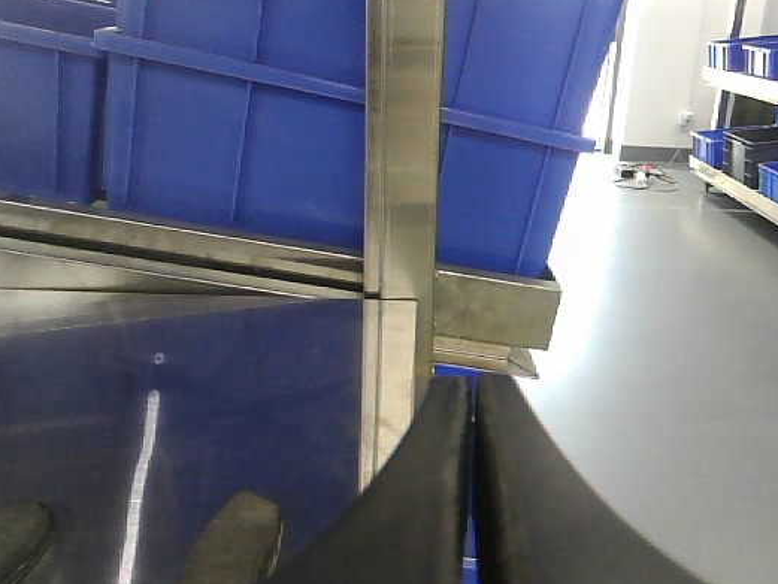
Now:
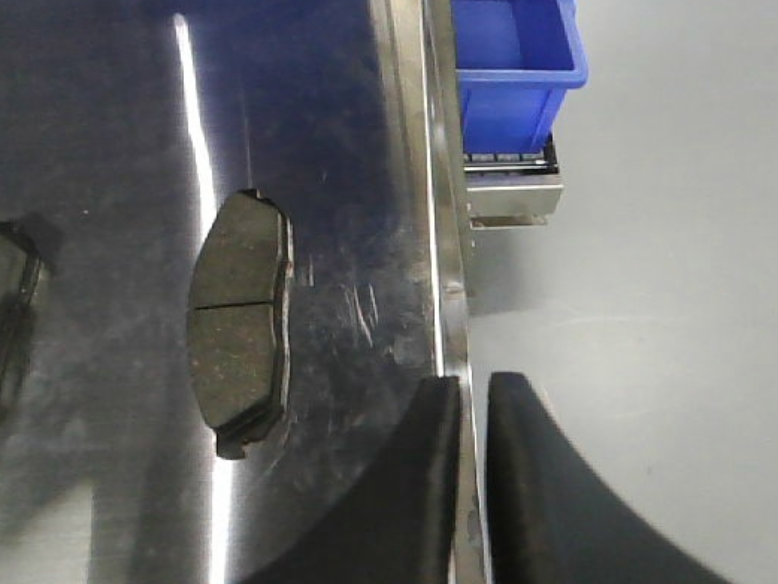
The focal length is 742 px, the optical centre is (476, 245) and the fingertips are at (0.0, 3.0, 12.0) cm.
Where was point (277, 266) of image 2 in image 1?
[268, 546]
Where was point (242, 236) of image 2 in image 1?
[243, 520]
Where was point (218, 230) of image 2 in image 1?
[222, 515]
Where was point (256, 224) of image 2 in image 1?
[257, 513]
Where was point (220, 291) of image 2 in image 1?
[215, 556]
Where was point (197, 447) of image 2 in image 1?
out of view
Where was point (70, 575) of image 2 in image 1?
out of view
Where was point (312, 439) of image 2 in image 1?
out of view
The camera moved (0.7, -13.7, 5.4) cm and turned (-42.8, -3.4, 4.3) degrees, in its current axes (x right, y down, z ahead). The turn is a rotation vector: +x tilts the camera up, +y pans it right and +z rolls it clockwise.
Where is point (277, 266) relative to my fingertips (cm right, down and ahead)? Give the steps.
Same point in image 1: (268, 546)
Lens distortion: small
Corrected for the turn = (268, 546) rotated by (42.8, 3.4, -4.3) degrees = (320, -22)
Parallax in y = -22 − 266 = -288 px
Pixels from centre = -22 − 245 = -267 px
Depth = (focal length × move down − pixels from centre × move ahead) / parallax = (742 × (-13.7) − (-267) × 5.4) / (-288) = (-10165.4 − (-1441.8)) / (-288) = -8723.6 / (-288) = 30.3 cm
Right of the camera = (x − centre x) × depth / focal length = (277 − 476) × 30.3 / 742 = -8.1 cm
Down from the camera = (y − centre y) × depth / focal length = (266 − 245) × 30.3 / 742 = 0.9 cm
From the fingertips = (right, down, depth) − fingertips = (-8.1, 0.9, 30.3) − (0.0, 3.0, 12.0) = (-8.1, -2.1, 18.3) cm
Would closing now pinch that exact spot? no
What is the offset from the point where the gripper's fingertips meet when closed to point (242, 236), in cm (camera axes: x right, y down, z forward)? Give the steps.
Same point in image 1: (243, 520)
Lens distortion: small
Corrected for the turn = (243, 520) rotated by (42.8, 3.4, -4.3) degrees = (290, -45)
Parallax in y = -45 − 236 = -281 px
Pixels from centre = -45 − 245 = -290 px
Depth = (focal length × move down − pixels from centre × move ahead) / parallax = (742 × (-13.7) − (-290) × 5.4) / (-281) = (-10165.4 − (-1566)) / (-281) = -8599.4 / (-281) = 30.6 cm
Right of the camera = (x − centre x) × depth / focal length = (242 − 476) × 30.6 / 742 = -9.7 cm
Down from the camera = (y − centre y) × depth / focal length = (236 − 245) × 30.6 / 742 = -0.4 cm
From the fingertips = (right, down, depth) − fingertips = (-9.7, -0.4, 30.6) − (0.0, 3.0, 12.0) = (-9.7, -3.4, 18.6) cm
Would closing now pinch that exact spot? no
